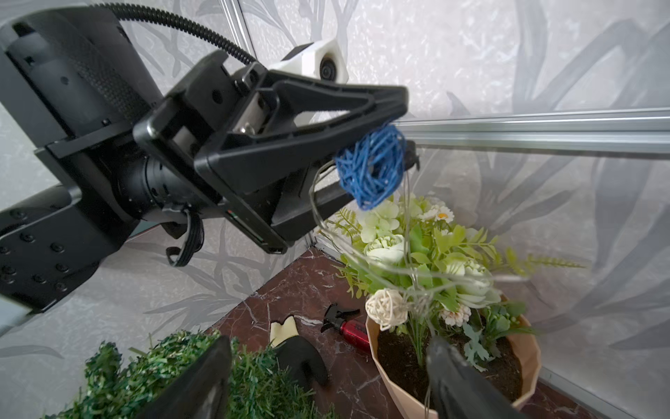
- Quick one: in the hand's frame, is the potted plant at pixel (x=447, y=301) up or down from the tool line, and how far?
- 108 mm down
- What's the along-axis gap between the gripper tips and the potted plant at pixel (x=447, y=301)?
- About 126 mm
